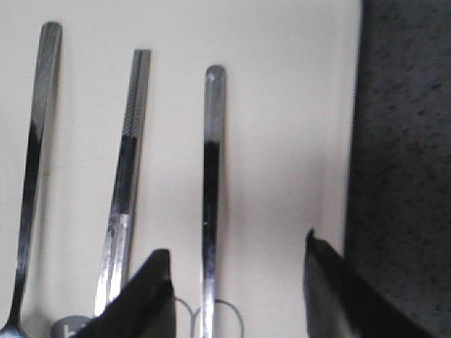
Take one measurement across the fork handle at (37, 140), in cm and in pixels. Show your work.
Actual size ≈ 14.0 cm
Edge pixels: (16, 324), (52, 23)
Apparent size = √((52 - 16)² + (324 - 23)²) = 303 px
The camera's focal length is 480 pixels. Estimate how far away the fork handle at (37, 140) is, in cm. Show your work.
Depth = focal length · actual size / apparent size = 480 · 14.0 / 303 = 22.2 cm
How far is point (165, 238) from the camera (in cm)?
22.0
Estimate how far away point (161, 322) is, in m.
0.098
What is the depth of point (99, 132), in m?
0.227
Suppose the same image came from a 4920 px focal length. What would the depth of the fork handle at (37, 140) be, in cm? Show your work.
Depth = focal length · actual size / apparent size = 4920 · 14.0 / 303 = 227.3 cm
